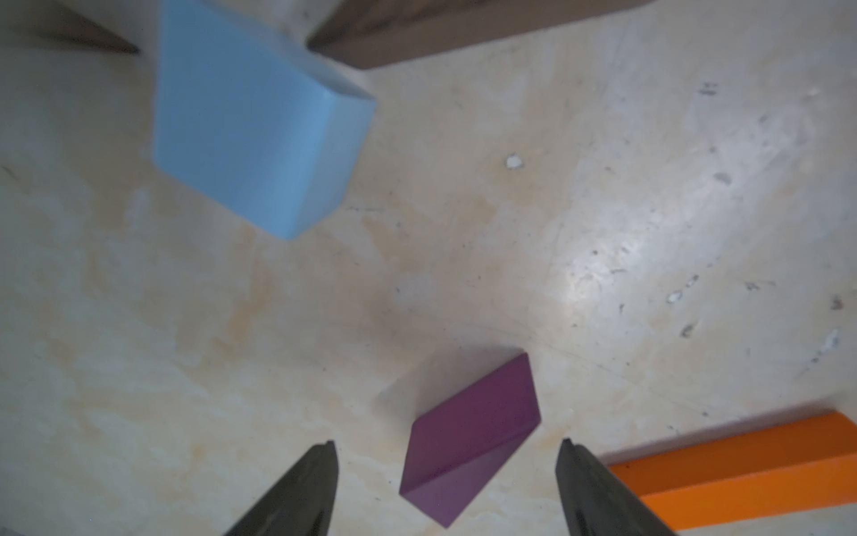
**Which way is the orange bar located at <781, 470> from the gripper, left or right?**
right

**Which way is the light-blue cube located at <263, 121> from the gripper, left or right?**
left

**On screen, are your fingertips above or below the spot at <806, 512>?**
above

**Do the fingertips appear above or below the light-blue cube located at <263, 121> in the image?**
below

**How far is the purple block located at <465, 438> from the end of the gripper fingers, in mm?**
10 mm

